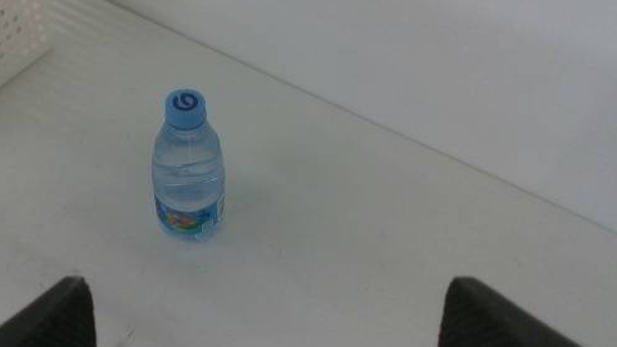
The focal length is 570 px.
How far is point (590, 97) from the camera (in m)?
0.497
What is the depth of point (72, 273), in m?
0.529
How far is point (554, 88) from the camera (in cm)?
50.9
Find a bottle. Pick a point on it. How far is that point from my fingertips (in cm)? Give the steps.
Where the fingertips would meet: at (268, 319), depth: about 11.9 cm
Bottle: at (188, 155), depth: about 46.0 cm
Forward = object depth - fingertip depth = 46.0 - 11.9 = 34.1 cm
Right of the fingertips: about -4.6 cm
Down from the fingertips: about -4.1 cm
Straight-line distance = sqrt(forward^2 + right^2 + down^2) = sqrt(34.1^2 + (-4.6)^2 + (-4.1)^2) = 34.7 cm
